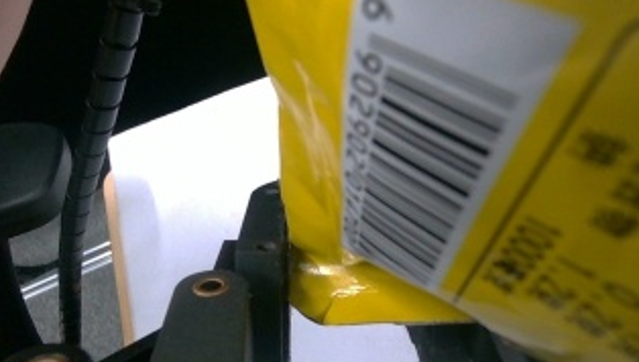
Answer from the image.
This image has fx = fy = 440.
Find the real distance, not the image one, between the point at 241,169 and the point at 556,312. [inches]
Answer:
Around 9.7 inches, point to point.
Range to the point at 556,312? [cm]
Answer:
That's 6.1 centimetres.
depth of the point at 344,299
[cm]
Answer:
It's about 8.3 centimetres away.
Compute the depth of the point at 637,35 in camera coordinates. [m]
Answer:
It's roughly 0.035 metres from the lens.
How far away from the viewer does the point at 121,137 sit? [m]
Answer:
Looks like 0.348 metres.
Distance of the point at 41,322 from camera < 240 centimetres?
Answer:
Yes
